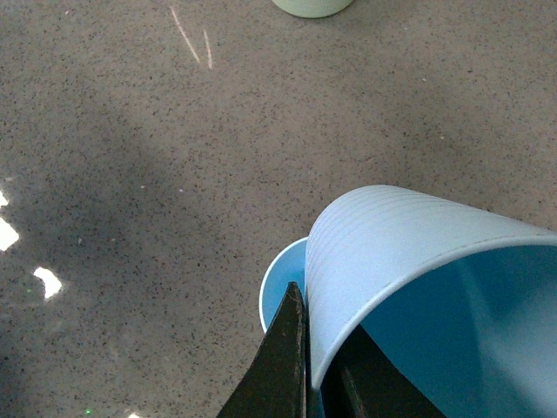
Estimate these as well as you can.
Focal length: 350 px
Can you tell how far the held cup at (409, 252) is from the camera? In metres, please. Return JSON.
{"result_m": 0.070}
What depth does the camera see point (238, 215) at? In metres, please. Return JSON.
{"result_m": 0.285}
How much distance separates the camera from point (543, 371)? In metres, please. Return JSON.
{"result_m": 0.105}
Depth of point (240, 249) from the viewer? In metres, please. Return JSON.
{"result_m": 0.277}
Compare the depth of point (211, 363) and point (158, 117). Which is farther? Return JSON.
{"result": "point (158, 117)"}
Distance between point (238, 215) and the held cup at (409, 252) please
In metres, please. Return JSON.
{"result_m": 0.224}
